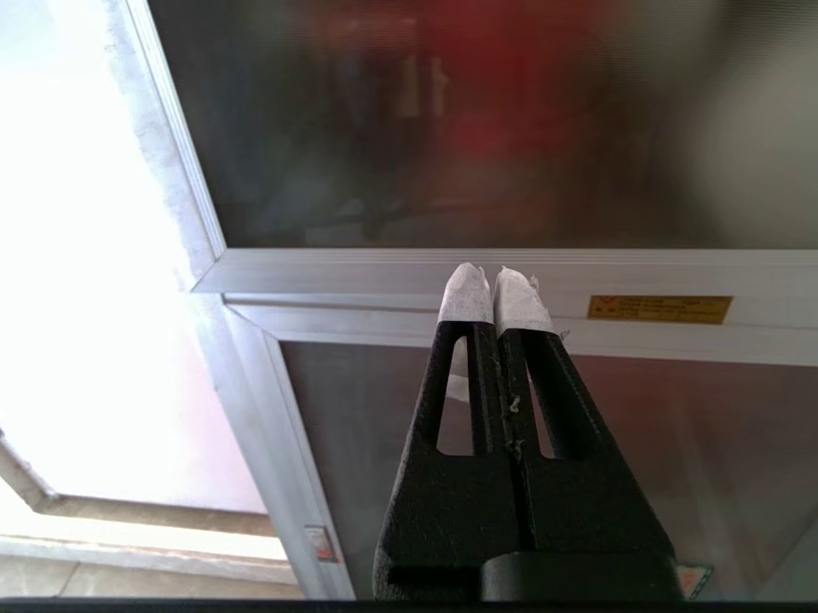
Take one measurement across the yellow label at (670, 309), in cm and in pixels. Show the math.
Actual size ~ 8.7 cm
Opposite edges: (588, 309), (728, 310)
Size in pixels = sqrt((728 - 588)**2 + (310 - 309)**2) = 140 px
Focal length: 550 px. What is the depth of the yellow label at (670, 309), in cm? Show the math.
Distance = focal length * actual size / size in pixels = 550 * 8.7 / 140 = 34.2 cm
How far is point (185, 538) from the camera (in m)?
1.073
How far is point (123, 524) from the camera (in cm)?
106.5
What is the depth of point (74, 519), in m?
1.067
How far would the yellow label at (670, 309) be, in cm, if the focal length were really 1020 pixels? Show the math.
Distance = focal length * actual size / size in pixels = 1020 * 8.7 / 140 = 63.4 cm
